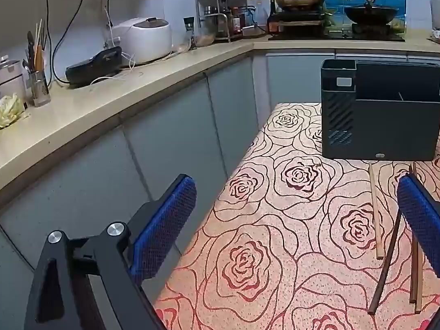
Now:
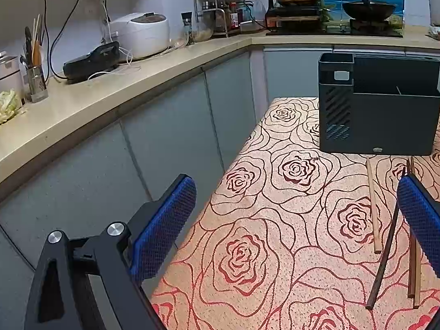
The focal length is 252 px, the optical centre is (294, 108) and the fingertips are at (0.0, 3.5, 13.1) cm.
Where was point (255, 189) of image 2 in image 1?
[258, 195]
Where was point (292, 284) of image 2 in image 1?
[294, 290]
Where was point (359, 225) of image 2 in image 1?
[362, 231]
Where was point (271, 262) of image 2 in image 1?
[274, 268]
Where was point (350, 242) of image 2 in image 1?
[352, 248]
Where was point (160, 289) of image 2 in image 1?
[164, 295]
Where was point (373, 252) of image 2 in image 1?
[375, 258]
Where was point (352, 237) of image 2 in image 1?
[355, 244]
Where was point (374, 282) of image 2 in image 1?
[376, 288]
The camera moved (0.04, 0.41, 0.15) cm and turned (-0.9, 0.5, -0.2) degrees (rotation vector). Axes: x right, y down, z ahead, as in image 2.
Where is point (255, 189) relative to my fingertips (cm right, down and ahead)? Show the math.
Match in image 1: (258, 195)
Lens distortion: small
Corrected for the turn = (258, 195) rotated by (0.9, -0.5, 0.2) degrees = (256, 191)
Disparity in y = 191 - 189 = 2 px, too small to triangulate
Depth ≈ 35.6 cm
Right of the camera ≈ -5.9 cm
Down from the camera ≈ 12.0 cm
From the fingertips = (right, down, depth) - fingertips = (-5.9, 12.0, 35.6) - (0.0, 3.5, 13.1) = (-5.9, 8.5, 22.5) cm
Would the fingertips close on that exact spot? no
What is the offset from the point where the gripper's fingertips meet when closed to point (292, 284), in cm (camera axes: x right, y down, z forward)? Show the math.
Match in image 1: (294, 290)
Lens distortion: too large to triangulate
Depth ≈ 20.7 cm
Right of the camera ≈ -0.3 cm
Down from the camera ≈ 17.7 cm
From the fingertips = (right, down, depth) - fingertips = (-0.3, 17.7, 20.7) - (0.0, 3.5, 13.1) = (-0.3, 14.2, 7.6) cm
Would the fingertips close on that exact spot? no
